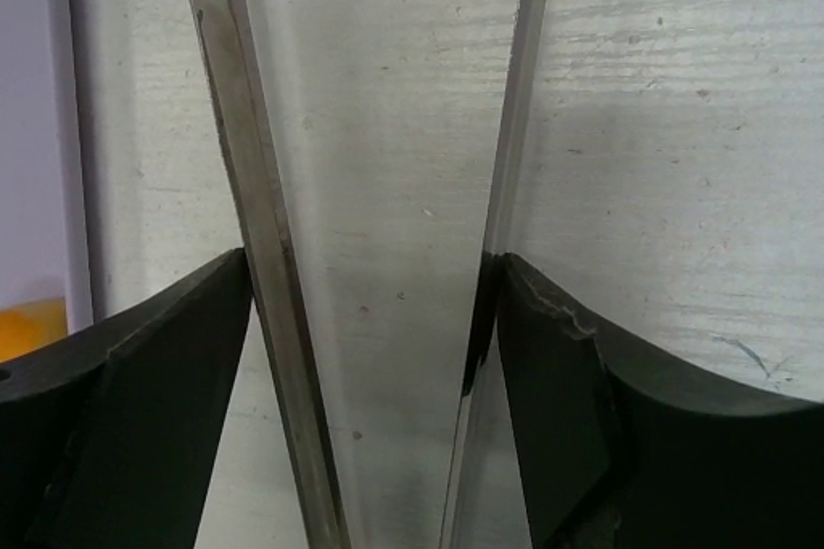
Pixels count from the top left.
[INFO] fingertip-to-blade at (464, 472) distance (millimetres): 59
